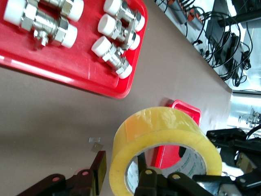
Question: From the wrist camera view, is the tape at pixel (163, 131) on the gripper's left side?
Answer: No

